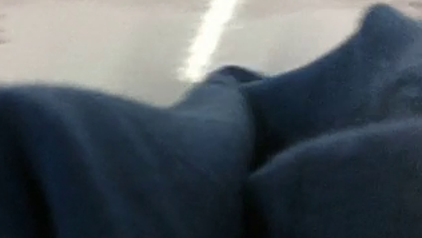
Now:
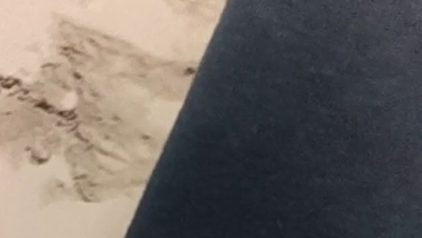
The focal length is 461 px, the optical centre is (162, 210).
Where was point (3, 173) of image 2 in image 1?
out of view
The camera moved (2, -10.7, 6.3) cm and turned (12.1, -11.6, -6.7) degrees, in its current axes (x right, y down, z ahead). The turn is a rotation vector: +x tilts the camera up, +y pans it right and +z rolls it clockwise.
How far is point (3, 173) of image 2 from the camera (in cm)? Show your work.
Match in image 1: out of view, so can't triangulate
Depth ≈ 11.3 cm
